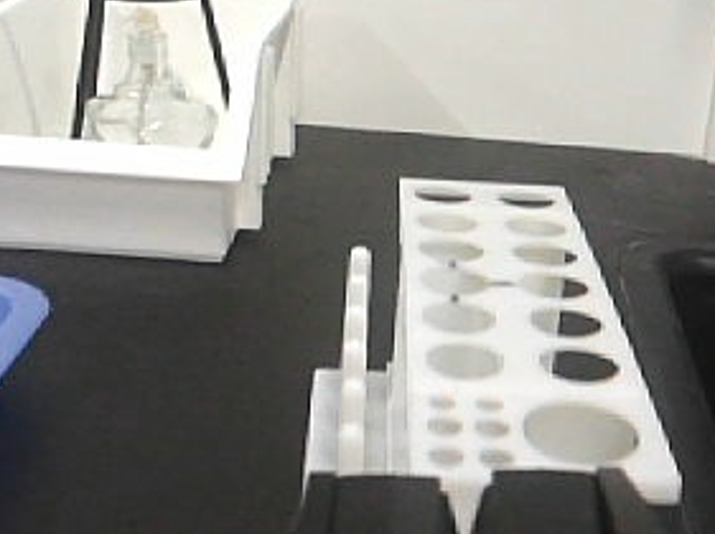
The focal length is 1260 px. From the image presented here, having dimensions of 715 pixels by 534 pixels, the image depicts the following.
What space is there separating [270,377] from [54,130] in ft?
0.95

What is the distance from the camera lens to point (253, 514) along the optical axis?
18.15 inches

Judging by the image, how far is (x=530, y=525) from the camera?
0.11m

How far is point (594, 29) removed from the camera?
34.37 inches

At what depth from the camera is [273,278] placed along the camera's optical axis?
657 mm

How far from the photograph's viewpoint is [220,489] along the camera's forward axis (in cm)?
47.6

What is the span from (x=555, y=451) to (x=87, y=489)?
21.3cm

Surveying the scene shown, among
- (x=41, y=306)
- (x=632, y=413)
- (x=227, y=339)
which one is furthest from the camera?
(x=227, y=339)

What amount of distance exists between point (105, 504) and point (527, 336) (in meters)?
0.18

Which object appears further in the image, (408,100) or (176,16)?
(408,100)

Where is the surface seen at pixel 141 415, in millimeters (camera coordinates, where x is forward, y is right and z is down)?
(525, -87, 61)

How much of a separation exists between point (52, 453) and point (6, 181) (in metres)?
0.21

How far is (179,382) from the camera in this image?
1.806ft

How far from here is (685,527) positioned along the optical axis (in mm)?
455

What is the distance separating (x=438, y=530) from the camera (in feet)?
0.35

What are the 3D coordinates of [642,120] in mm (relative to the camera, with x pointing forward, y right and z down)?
(894, 205, -105)

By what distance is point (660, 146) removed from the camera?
35.37 inches

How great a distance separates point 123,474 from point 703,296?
364 millimetres

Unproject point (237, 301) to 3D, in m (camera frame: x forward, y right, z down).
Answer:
(0.629, -0.059, 0.017)

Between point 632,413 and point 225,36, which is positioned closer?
point 632,413

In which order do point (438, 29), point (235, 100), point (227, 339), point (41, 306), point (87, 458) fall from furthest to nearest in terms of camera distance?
1. point (438, 29)
2. point (235, 100)
3. point (227, 339)
4. point (41, 306)
5. point (87, 458)

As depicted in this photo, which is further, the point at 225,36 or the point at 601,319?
the point at 225,36
